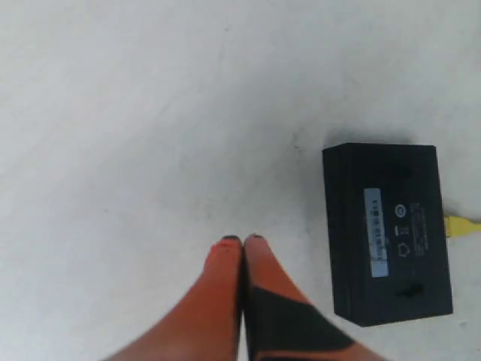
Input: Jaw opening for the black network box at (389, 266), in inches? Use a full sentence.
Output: The breadth of the black network box at (389, 266) is about 2 in.
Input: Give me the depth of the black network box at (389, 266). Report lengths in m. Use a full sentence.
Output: In camera coordinates, the black network box at (389, 266) has a depth of 0.17 m.
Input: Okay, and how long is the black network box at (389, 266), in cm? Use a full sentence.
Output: The longest measurement of the black network box at (389, 266) is around 8 cm.
